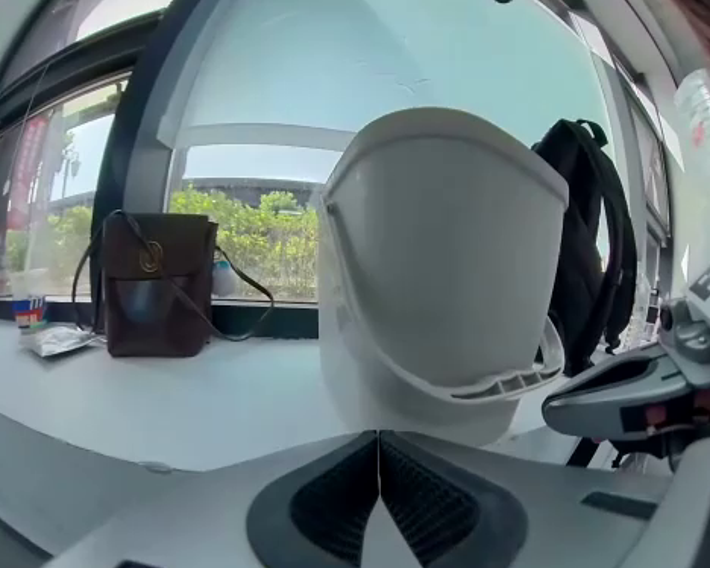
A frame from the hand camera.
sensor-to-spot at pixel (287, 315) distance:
14.6 inches
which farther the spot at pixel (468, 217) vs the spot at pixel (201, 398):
the spot at pixel (201, 398)
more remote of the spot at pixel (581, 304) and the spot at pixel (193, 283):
the spot at pixel (581, 304)
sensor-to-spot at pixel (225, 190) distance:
16.5 inches
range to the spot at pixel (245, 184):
16.8 inches
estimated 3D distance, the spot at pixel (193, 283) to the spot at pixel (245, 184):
9.7 inches
